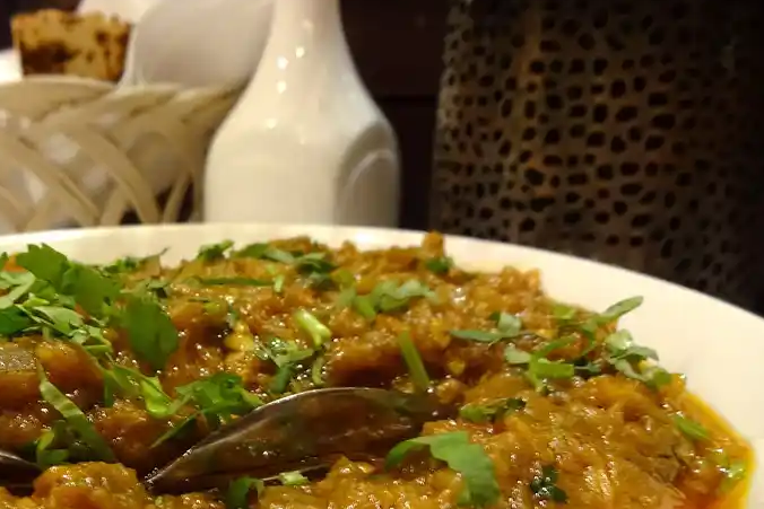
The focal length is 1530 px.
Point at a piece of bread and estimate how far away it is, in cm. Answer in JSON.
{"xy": [70, 44], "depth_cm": 67.4}
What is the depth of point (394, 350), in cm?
44.2
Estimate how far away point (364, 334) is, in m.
0.45
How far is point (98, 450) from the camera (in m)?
0.41
